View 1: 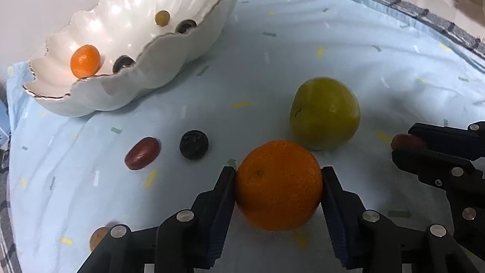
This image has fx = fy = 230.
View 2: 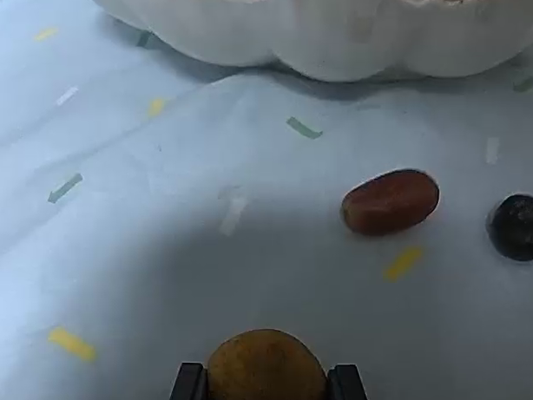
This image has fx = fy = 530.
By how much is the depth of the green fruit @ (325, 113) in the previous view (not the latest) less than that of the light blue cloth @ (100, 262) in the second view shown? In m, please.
0.025 m
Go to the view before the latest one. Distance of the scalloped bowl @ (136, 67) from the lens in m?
0.140 m
